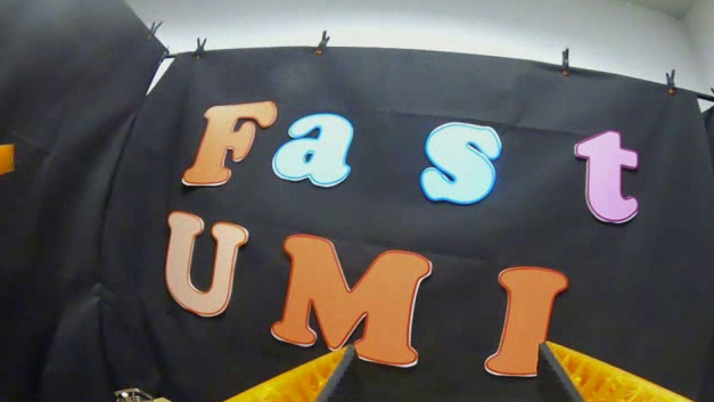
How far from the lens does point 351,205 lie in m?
0.796

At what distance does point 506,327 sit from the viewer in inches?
24.64

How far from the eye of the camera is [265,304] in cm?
77.2

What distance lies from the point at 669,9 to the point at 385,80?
2509 mm

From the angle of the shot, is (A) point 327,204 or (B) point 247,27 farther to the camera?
(B) point 247,27

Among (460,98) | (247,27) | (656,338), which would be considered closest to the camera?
(656,338)

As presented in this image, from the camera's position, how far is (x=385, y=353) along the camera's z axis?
0.663 meters

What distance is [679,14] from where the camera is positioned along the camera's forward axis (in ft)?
4.988

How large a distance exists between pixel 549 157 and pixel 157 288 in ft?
3.465

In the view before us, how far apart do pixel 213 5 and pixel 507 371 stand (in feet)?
8.570

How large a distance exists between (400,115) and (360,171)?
0.184 metres

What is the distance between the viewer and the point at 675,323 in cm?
53.5

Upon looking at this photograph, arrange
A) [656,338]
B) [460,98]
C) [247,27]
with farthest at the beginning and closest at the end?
[247,27], [460,98], [656,338]

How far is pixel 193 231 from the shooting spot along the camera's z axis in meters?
0.865

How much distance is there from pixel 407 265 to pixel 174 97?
91.9cm

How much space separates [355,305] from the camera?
709 millimetres

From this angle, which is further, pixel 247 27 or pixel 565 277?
pixel 247 27

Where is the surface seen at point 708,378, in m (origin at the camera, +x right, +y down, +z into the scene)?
(0.760, 0.497, 0.439)

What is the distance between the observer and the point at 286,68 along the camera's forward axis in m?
0.961

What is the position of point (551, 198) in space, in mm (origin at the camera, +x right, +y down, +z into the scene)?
(413, -4, 698)

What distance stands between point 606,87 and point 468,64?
40.1cm

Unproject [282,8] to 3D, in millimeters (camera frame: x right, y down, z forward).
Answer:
(-512, -1266, 1871)

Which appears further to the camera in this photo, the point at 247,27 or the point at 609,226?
the point at 247,27
